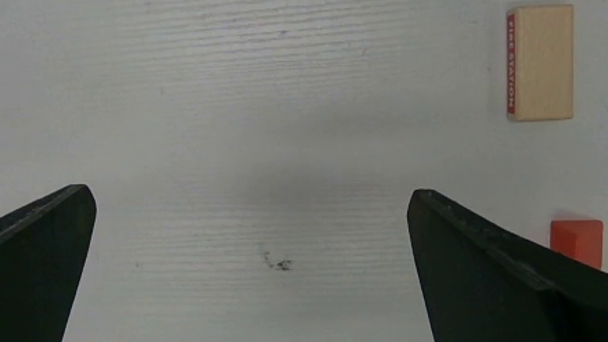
the tan block lateral side relative to the gripper - Right
end effector approach distance the tan block - 135 millimetres
